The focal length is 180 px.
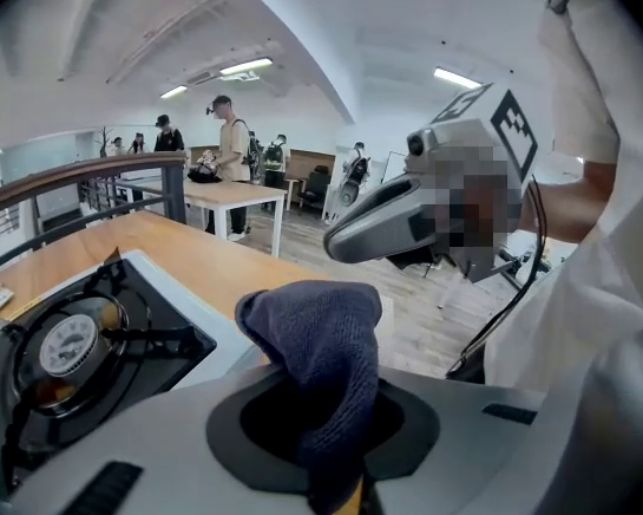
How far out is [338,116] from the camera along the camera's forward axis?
332.5 cm

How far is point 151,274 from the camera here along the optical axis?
16.4 cm

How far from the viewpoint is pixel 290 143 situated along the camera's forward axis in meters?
3.83

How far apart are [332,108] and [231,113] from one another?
9.027ft

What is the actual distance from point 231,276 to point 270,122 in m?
4.85

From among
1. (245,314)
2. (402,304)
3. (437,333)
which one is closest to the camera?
(245,314)

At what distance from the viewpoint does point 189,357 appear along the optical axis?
99 millimetres

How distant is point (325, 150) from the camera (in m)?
3.70

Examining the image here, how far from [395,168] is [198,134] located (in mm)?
5166

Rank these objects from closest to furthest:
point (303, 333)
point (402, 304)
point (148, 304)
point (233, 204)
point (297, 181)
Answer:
point (303, 333) < point (148, 304) < point (233, 204) < point (402, 304) < point (297, 181)

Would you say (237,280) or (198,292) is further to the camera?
(237,280)

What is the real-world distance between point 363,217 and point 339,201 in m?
3.40

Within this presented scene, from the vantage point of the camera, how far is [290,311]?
0.289 feet

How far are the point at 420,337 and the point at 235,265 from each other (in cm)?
159.9

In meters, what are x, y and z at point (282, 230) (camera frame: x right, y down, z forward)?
(-0.621, -0.432, 2.819)

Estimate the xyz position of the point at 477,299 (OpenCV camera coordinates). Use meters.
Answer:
(2.315, 0.575, 2.143)

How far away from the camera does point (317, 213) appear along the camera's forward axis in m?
4.12

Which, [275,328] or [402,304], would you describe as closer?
[275,328]

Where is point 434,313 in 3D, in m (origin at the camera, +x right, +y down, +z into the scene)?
(1.220, 0.581, 1.688)

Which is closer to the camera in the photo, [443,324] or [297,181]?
[443,324]

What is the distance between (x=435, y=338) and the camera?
4.497 feet

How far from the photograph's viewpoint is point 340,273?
2037mm

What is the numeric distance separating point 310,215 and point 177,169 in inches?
126.87
